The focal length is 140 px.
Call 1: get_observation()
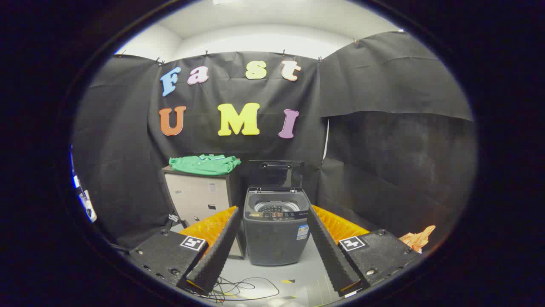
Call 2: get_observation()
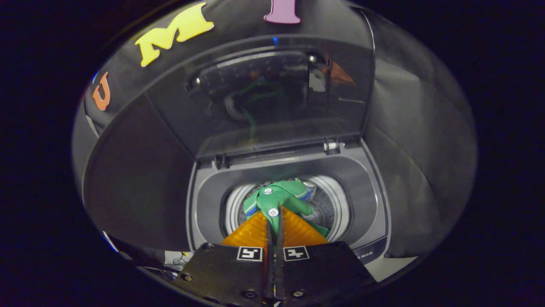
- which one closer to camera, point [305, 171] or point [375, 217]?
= point [375, 217]
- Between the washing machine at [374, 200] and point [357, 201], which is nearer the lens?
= washing machine at [374, 200]
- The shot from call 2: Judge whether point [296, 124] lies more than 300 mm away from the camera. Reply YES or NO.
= NO
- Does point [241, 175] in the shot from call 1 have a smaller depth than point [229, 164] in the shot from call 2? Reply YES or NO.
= NO
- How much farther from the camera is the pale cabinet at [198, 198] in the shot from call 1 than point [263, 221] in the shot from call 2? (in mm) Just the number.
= 438
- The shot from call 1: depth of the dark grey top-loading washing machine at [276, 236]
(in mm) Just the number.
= 587
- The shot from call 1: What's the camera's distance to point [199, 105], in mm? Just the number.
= 994
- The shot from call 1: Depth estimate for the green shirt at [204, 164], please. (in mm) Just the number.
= 643
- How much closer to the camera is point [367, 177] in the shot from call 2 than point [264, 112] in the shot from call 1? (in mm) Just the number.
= 931
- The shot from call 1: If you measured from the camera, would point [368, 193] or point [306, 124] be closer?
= point [368, 193]
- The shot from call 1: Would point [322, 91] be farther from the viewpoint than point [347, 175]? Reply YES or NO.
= YES
